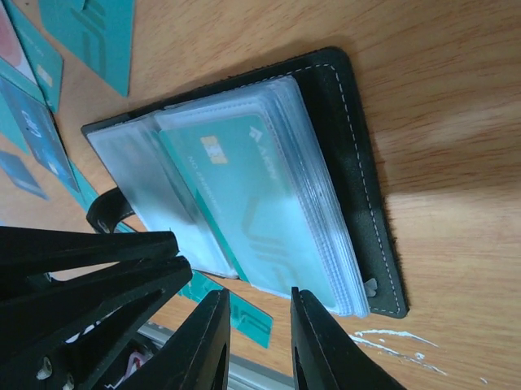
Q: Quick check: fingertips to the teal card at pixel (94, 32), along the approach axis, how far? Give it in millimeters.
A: 73 mm
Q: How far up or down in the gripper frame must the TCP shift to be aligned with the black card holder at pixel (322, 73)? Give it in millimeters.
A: up by 64 mm
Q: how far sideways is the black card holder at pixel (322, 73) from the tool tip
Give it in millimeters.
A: right by 16 mm
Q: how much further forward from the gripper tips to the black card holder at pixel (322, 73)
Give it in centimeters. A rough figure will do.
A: 2 cm
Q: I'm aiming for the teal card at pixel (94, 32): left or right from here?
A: left
